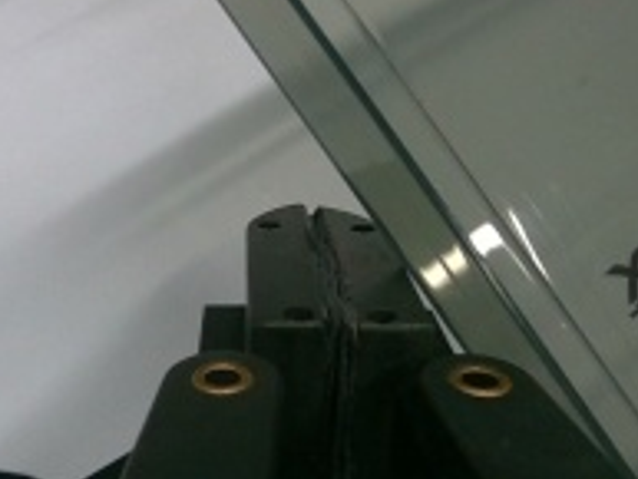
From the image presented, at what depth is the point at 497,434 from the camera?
70mm

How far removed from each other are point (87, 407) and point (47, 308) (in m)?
0.019

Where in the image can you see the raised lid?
[623,133]

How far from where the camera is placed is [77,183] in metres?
0.129

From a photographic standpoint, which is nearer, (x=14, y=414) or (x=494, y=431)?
(x=494, y=431)

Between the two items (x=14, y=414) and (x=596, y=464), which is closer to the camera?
(x=596, y=464)

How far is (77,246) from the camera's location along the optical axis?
0.401 ft

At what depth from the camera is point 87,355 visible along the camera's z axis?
0.369ft

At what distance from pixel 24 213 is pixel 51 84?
30 mm

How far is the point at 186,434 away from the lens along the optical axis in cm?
6.7

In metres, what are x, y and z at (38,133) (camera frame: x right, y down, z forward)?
(-0.053, -0.020, 0.133)

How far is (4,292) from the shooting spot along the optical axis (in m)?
0.116

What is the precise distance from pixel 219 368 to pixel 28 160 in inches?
2.89

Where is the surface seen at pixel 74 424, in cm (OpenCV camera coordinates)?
(-3.7, 2.8, 10.5)

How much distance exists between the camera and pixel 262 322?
83mm

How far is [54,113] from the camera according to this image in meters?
0.136
